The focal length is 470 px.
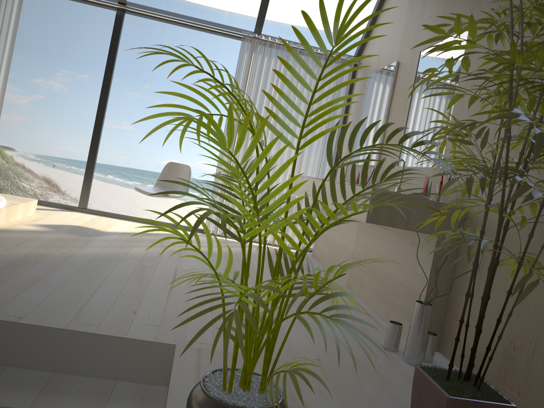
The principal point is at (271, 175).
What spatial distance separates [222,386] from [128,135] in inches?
557

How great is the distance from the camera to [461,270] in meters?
2.41

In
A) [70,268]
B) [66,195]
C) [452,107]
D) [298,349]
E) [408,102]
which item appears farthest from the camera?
[66,195]

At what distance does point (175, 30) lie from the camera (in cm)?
1471

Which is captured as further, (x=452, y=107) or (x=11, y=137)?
(x=11, y=137)

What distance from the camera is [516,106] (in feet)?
3.99

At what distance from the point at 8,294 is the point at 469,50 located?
2729mm

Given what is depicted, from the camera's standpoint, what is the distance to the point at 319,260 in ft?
14.8

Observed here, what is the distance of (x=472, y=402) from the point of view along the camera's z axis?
124cm

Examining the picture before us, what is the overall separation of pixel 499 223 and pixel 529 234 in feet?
0.26

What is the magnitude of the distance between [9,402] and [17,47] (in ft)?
44.4

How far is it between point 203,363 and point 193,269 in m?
1.47

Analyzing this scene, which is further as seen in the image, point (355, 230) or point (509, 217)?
point (355, 230)

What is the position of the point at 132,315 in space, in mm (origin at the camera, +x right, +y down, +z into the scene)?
(-628, 631, 2118)

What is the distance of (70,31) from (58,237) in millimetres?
12014

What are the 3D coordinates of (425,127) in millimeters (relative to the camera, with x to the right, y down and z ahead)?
(1027, -321, 3141)

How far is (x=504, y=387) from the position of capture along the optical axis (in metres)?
1.95

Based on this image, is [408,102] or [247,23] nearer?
[408,102]

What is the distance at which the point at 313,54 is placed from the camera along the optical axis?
1024 mm

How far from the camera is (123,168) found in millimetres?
14548

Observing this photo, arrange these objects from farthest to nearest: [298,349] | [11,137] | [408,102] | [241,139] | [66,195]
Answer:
[66,195] > [11,137] > [408,102] > [298,349] > [241,139]

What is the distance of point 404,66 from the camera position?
3.71 metres

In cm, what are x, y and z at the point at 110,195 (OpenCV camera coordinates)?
(-498, 62, 1448)
